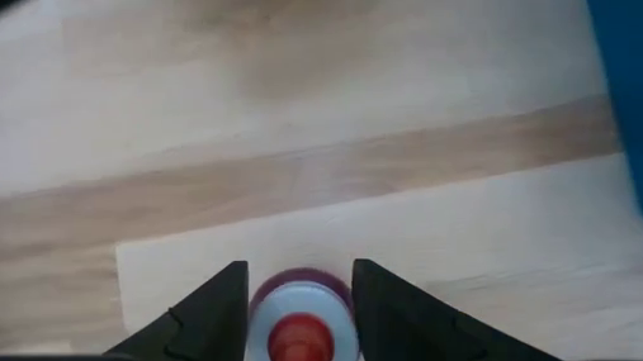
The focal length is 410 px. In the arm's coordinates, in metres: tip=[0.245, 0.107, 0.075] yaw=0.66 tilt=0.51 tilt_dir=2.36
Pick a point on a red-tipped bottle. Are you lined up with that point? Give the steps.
Red-tipped bottle: at (299, 348)
Where the gripper would land: (304, 280)
Error right in the picture ~ -0.001 m
Error up in the picture ~ -0.016 m
Picture right, in the arm's axes = (cos(yaw), sin(yaw)) = (cos(0.66), sin(0.66)) = (0.790, 0.613)
Picture up, in the arm's axes = (-sin(yaw), cos(yaw)) = (-0.613, 0.790)
Move = error right * picture right + error up * picture up = -0.001 * (0.790, 0.613) + (-0.016) * (-0.613, 0.790) = (0.009, -0.013) m
Target = tip + move = (0.245, 0.107) + (0.009, -0.013) = (0.254, 0.094) m
Distance to move = sqrt(0.009**2 + (-0.013)**2) = 0.016 m
Lined up (within 0.02 m)? 0.016 < 0.02, so yes
